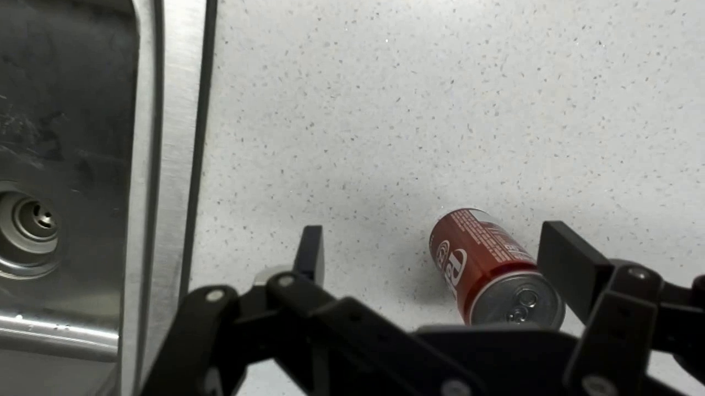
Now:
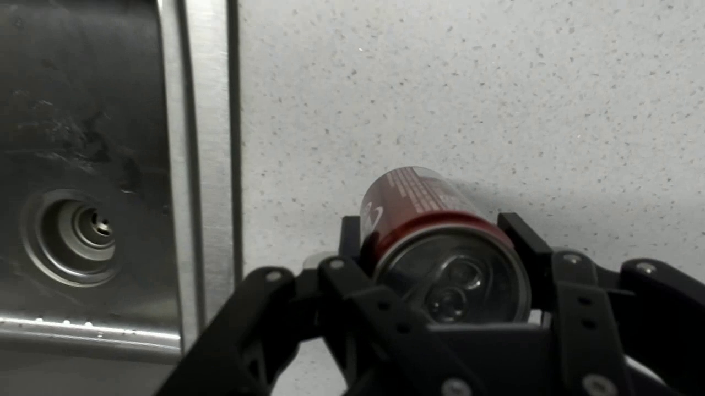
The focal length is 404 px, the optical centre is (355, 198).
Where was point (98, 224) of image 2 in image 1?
[40, 216]
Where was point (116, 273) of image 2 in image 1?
[55, 268]
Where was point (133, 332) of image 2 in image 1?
[66, 327]
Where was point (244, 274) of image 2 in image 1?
[188, 286]
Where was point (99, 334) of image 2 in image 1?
[29, 328]
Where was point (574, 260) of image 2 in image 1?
on the gripper
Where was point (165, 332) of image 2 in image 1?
[100, 330]
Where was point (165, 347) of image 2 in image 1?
[99, 344]
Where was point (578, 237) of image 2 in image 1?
hidden
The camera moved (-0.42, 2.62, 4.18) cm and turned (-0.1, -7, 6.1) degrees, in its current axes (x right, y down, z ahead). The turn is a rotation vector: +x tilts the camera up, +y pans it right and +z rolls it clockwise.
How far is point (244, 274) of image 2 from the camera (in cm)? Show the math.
Match in image 1: (188, 286)
Lens distortion: small
With the camera's turn undone = (188, 286) rotated by (0.1, 7, -6.1) degrees = (253, 296)
Disparity in y = 296 - 274 = 22 px
Pixels from centre = 296 - 198 = 98 px
Depth = (focal length · move down - pixels from centre · move ahead) / disparity = (404 · 2.62 - 98 · 4.18) / 22 = (1058.48 - 409.64) / 22 = 648.84 / 22 = 29.5 cm
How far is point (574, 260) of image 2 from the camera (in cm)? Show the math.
Match in image 1: it moves with the camera, so can't triangulate
Estimated depth ≈ 12.3 cm
